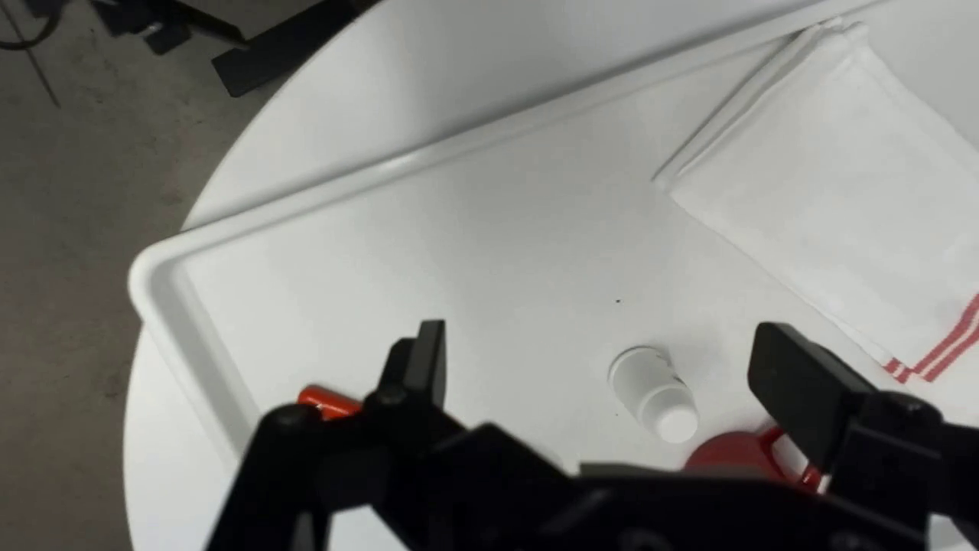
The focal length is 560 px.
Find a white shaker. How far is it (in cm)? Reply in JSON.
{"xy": [654, 395], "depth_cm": 36.1}
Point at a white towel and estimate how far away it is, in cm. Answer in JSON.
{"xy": [824, 173], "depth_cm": 38.3}
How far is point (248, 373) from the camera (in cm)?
42.6
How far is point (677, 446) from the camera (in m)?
0.45
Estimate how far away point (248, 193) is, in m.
0.38
